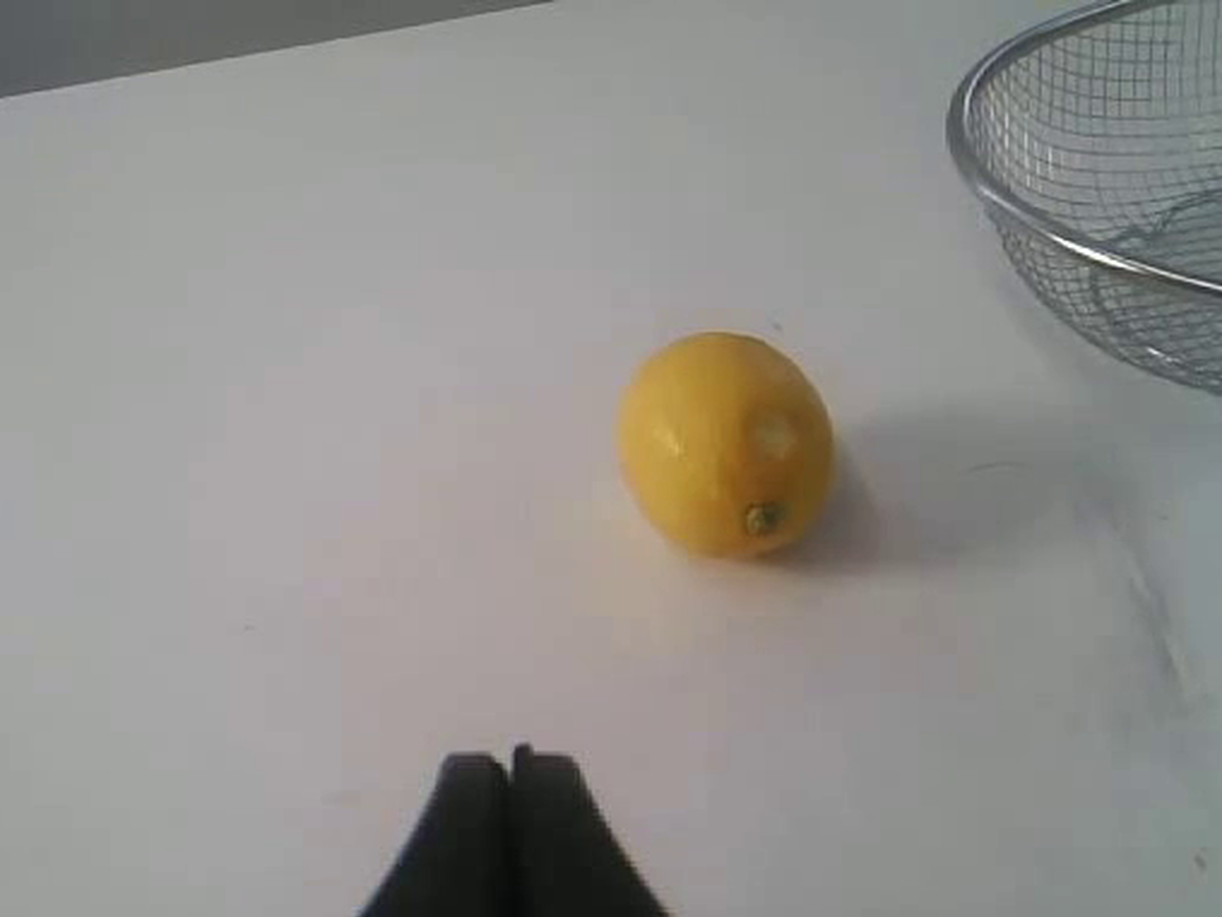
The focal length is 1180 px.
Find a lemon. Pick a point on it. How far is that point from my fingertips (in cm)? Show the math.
Where the fingertips would meet: at (508, 840), depth ≈ 12.0 cm
Lemon: at (730, 444), depth ≈ 28.2 cm
Forward = object depth - fingertip depth = 28.2 - 12.0 = 16.2 cm
Right of the fingertips ≈ 5.5 cm
Down from the fingertips ≈ -5.1 cm
Distance = sqrt(forward^2 + right^2 + down^2) = sqrt(16.2^2 + 5.5^2 + (-5.1)^2) = 17.9 cm
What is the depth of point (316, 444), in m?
0.38
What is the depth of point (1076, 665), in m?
0.28
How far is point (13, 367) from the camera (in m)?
0.44
